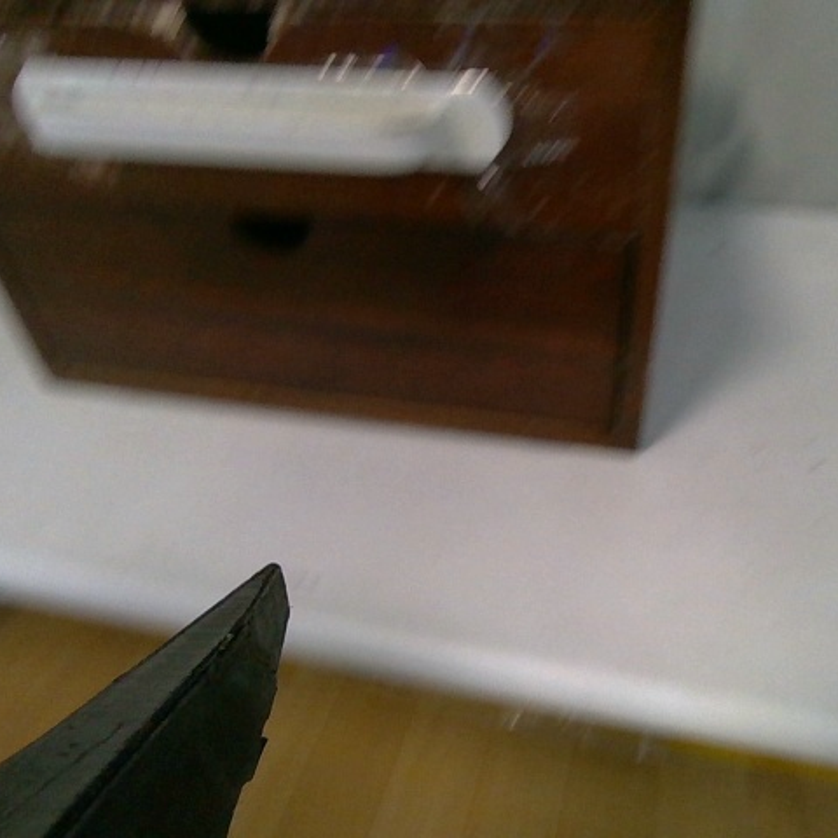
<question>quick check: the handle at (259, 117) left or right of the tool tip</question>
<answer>left</answer>
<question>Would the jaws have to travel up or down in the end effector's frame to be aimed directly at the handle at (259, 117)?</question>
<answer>up</answer>
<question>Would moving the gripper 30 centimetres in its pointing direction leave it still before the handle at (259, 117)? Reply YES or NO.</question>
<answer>NO</answer>
